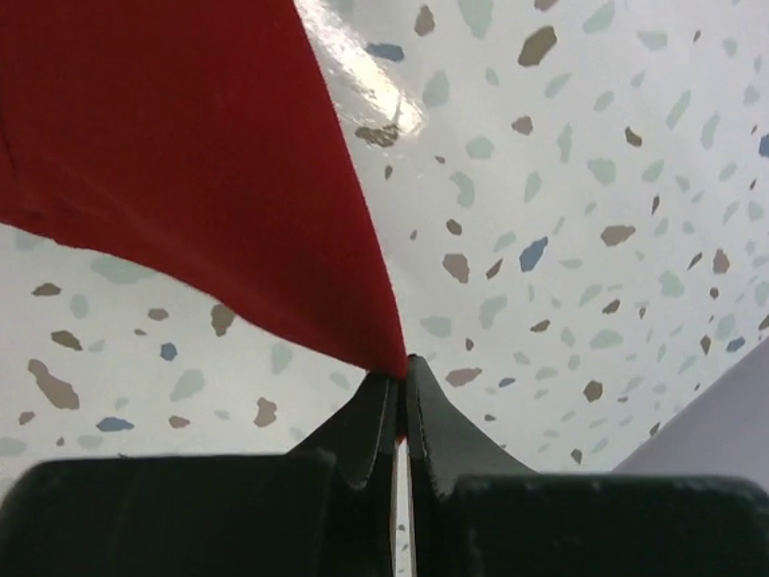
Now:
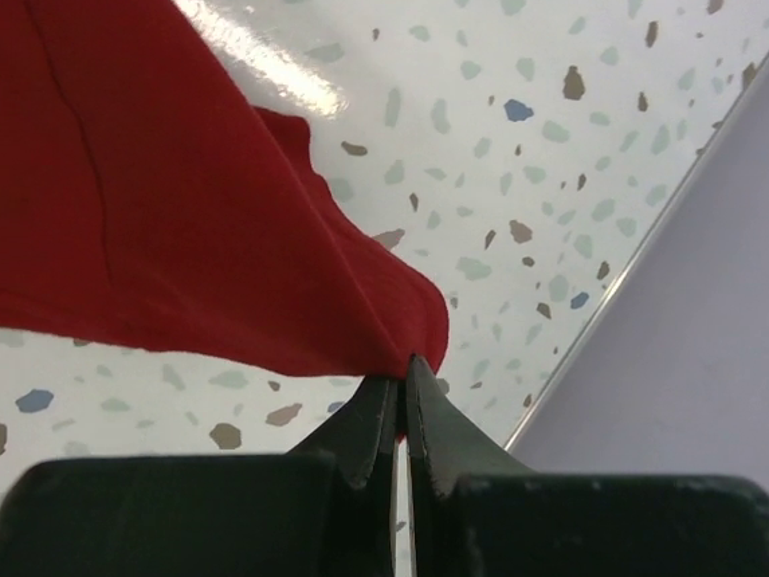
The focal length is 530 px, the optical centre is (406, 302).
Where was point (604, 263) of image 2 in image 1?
out of view
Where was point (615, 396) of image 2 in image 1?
[733, 447]
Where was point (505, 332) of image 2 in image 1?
[667, 355]
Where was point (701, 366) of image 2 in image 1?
out of view
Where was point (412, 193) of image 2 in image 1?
[658, 196]
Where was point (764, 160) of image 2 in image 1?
out of view
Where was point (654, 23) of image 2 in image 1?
out of view
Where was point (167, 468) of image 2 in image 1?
on the gripper
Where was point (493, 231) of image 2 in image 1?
[701, 254]
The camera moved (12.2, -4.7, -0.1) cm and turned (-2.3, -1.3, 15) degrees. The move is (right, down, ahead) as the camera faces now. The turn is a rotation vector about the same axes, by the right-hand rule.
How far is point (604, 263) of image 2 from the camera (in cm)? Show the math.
Match in image 1: out of view, so can't triangulate
Estimated depth ≈ 36.9 cm
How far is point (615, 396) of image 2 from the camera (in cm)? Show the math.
Match in image 1: (733, 447)
Lens distortion: small
With the camera's turn undone = (733, 447) rotated by (2.3, 1.3, -15) degrees = (771, 335)
Parallax in x = 771 − 615 = 156 px
Pixels from centre = 771 − 406 = 365 px
Depth = (focal length × move right − pixels from centre × move ahead) / parallax = (530 × 12.2 − 365 × (-0.1)) / 156 = (6466 − (-36.5)) / 156 = 6502.5 / 156 = 41.7 cm
